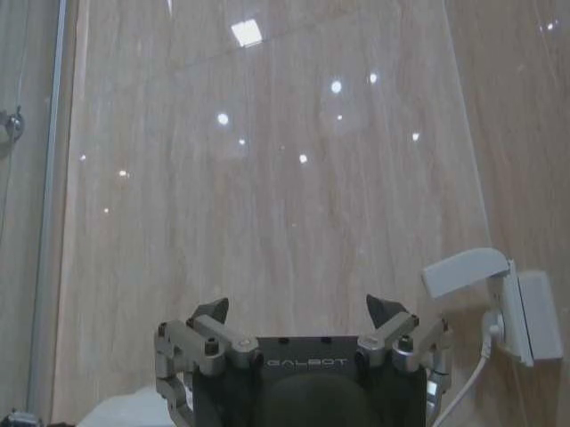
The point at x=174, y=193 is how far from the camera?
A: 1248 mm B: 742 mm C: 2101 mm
B
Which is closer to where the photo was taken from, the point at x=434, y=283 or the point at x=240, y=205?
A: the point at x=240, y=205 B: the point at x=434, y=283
B
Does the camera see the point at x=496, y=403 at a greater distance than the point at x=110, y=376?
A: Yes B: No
B
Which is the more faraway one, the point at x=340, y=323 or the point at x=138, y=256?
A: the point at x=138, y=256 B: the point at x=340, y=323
A
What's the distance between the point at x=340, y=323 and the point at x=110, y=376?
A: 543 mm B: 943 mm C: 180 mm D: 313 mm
A
